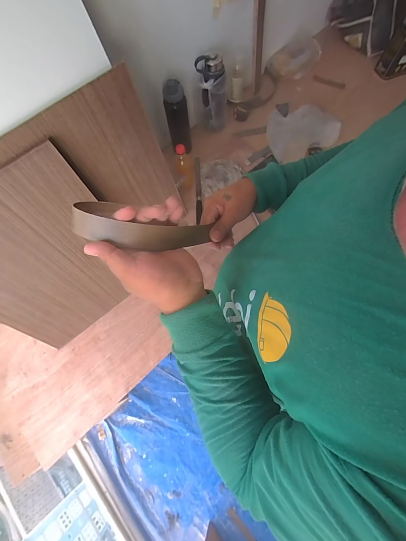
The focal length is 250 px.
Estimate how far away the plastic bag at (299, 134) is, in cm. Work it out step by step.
Opposite edges: (266, 133), (340, 133)
Actual size ≈ 28.4 cm
Apparent size = 340 − 266 = 74 px
Distance = focal length × actual size / apparent size = 250 × 28.4 / 74 = 95.9 cm
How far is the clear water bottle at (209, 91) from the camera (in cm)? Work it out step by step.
Opposite edges: (207, 54), (220, 129)
Actual size ≈ 27.9 cm
Apparent size = √((220 − 207)² + (129 − 54)²) = 76 px
Distance = focal length × actual size / apparent size = 250 × 27.9 / 76 = 91.8 cm
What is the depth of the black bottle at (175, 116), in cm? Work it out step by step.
Opposite edges: (176, 78), (186, 153)
Actual size ≈ 27.0 cm
Apparent size = √((186 − 176)² + (153 − 78)²) = 76 px
Distance = focal length × actual size / apparent size = 250 × 27.0 / 76 = 88.8 cm
